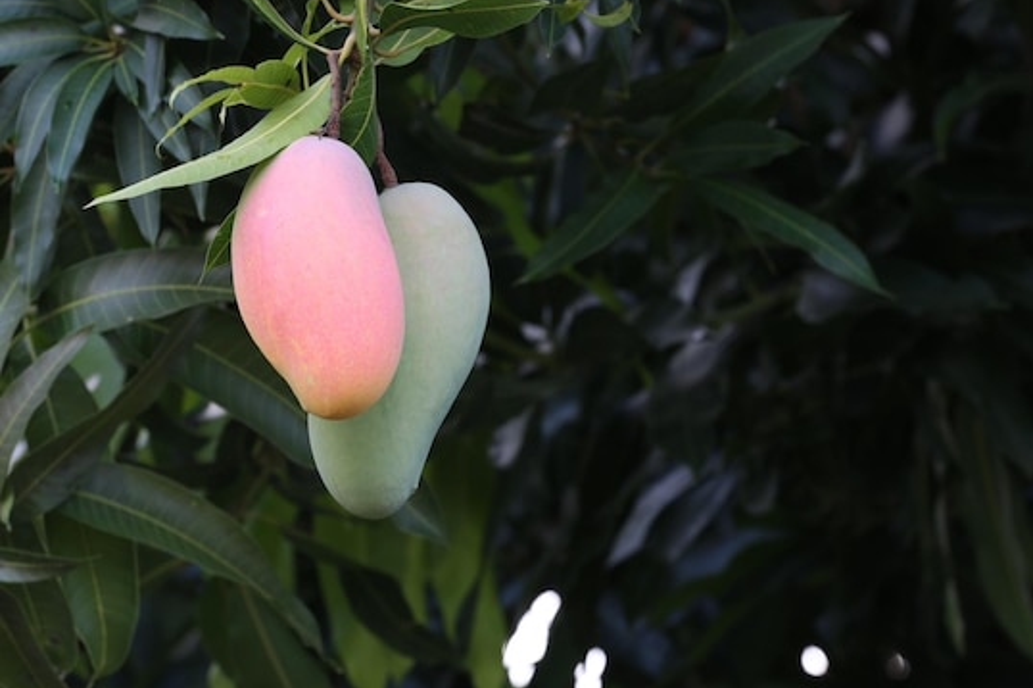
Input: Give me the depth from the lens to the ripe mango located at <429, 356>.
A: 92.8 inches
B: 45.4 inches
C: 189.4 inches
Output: B
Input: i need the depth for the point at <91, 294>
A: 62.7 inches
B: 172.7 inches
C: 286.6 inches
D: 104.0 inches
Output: A
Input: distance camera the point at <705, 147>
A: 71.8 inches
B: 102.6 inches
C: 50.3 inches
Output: A
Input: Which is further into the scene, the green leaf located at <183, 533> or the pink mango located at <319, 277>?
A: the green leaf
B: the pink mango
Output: A
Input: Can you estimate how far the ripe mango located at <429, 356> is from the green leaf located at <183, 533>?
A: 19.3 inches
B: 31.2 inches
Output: A
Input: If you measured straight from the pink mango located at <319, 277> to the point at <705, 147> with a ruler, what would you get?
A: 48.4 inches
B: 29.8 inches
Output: B
